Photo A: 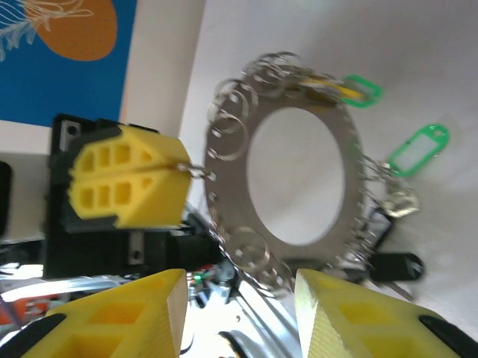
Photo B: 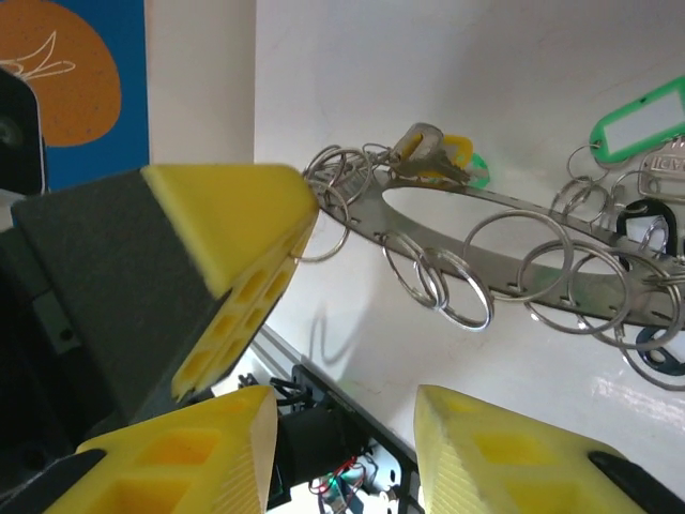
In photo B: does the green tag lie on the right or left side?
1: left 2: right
2
